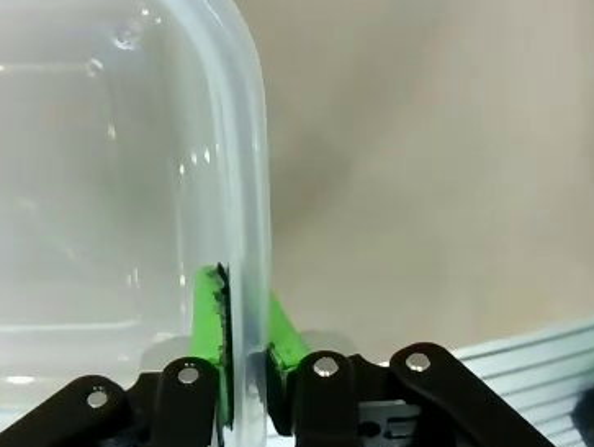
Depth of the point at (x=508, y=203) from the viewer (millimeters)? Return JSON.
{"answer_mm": 232}
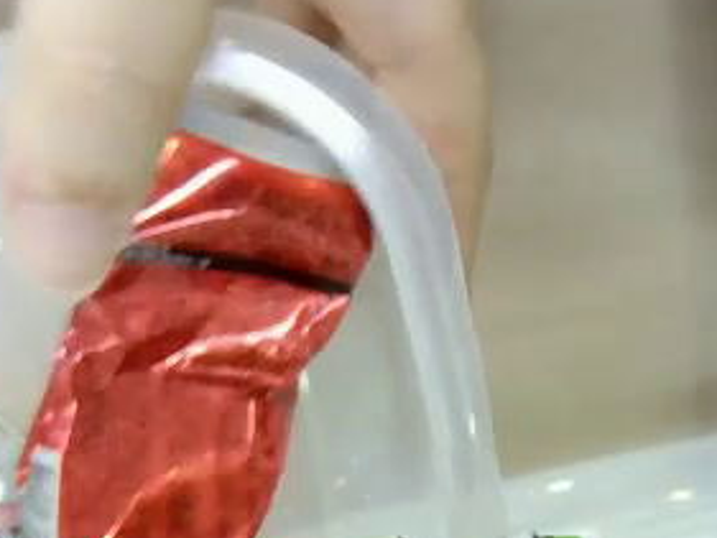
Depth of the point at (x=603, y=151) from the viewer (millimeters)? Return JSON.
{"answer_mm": 324}
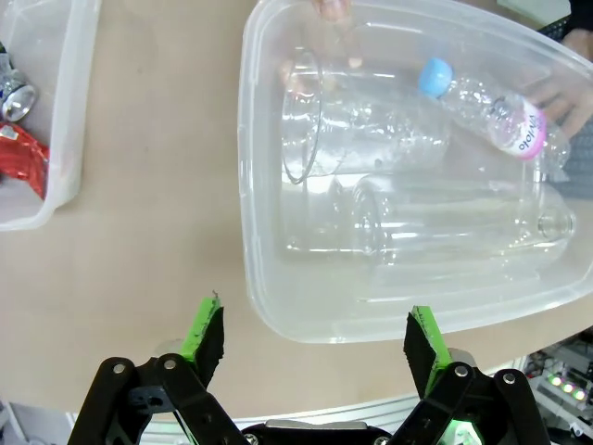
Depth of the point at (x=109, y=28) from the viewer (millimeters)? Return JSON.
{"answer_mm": 299}
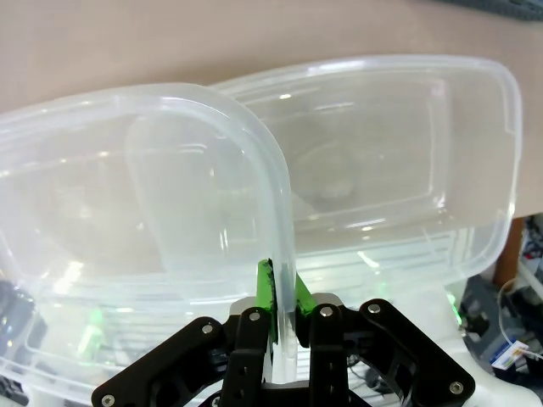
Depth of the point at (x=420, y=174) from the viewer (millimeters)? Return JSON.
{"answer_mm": 318}
